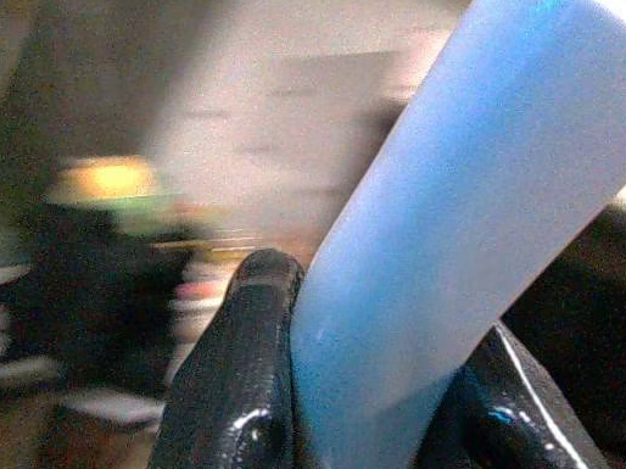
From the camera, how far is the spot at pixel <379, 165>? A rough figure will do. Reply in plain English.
Approximately 6 cm.
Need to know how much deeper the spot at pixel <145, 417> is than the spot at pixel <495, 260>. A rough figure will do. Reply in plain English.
Depth difference is 71 cm.
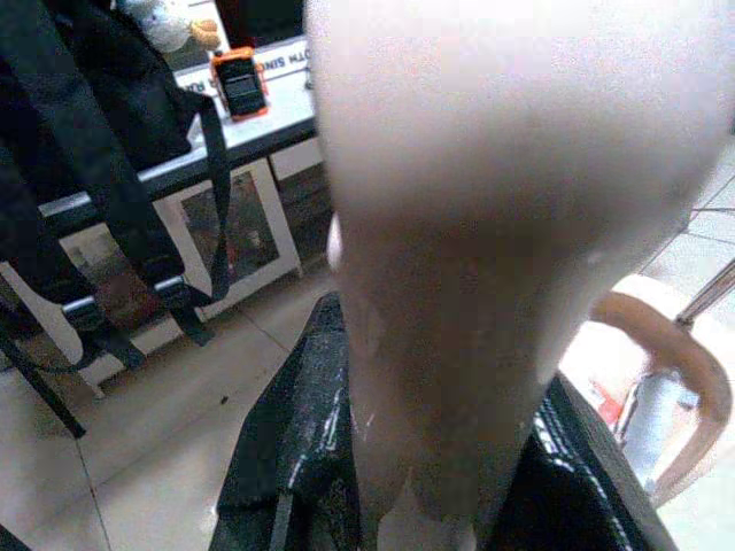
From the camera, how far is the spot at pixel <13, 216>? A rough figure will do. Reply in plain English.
Approximately 38 cm.
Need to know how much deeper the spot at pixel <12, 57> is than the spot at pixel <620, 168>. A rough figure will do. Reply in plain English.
Depth difference is 30 cm.
